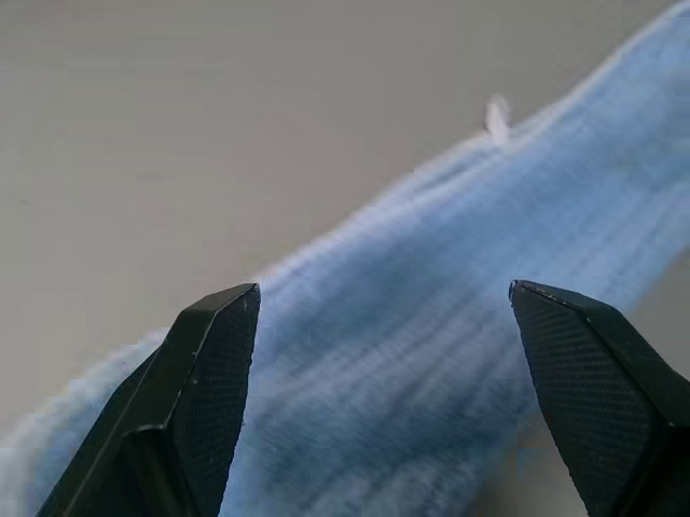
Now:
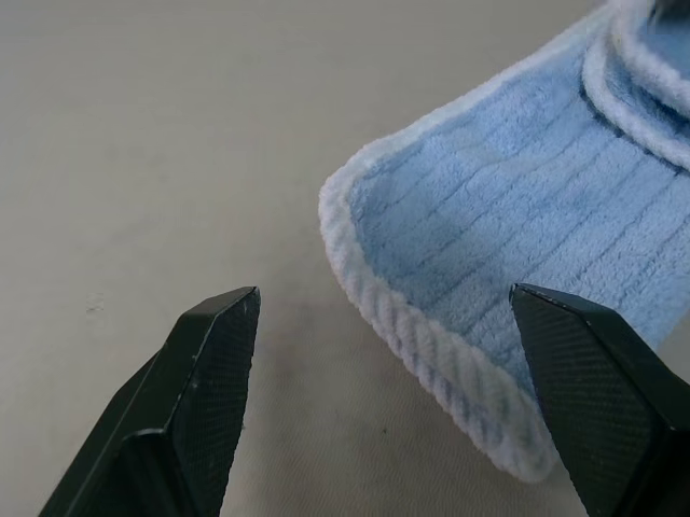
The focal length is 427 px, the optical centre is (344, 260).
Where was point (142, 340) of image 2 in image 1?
hidden
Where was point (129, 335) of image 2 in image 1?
hidden
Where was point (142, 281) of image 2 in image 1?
hidden
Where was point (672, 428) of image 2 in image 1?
on the gripper
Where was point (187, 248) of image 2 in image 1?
hidden
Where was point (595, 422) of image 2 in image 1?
on the gripper
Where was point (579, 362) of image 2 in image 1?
on the gripper
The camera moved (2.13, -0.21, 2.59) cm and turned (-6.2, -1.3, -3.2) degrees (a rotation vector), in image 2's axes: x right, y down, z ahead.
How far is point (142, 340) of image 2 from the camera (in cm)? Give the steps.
Match in image 1: hidden, so can't triangulate
Depth by eye ≈ 12.9 cm
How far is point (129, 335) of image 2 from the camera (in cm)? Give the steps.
Match in image 1: hidden, so can't triangulate
Depth by eye ≈ 13.0 cm
